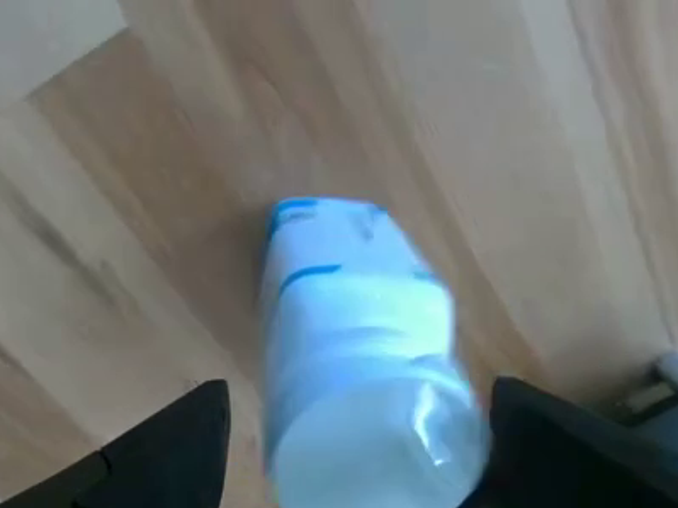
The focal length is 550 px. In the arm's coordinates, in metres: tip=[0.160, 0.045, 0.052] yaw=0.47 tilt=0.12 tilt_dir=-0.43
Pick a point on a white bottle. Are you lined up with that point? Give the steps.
White bottle: pixel (376, 423)
Going straight down, the gripper lands at: (371, 401)
Gap right in the picture ≈ -0.002 m
Gap up in the picture ≈ 0.004 m
Picture right, in the arm's axes = (cos(yaw), sin(yaw)) = (cos(0.47), sin(0.47)) = (0.892, 0.453)
Picture up, in the arm's axes = (-sin(yaw), cos(yaw)) = (-0.453, 0.892)
Move = gap right · picture right + gap up · picture up = -0.002 · (0.892, 0.453) + 0.004 · (-0.453, 0.892) = (-0.004, 0.003) m
Target = tip + move = (0.160, 0.045) + (-0.004, 0.003) = (0.156, 0.048) m
Length of the move = √((-0.004)² + 0.003²) = 0.005 m
Lined up (within 0.02 m)? 0.005 < 0.02, so yes
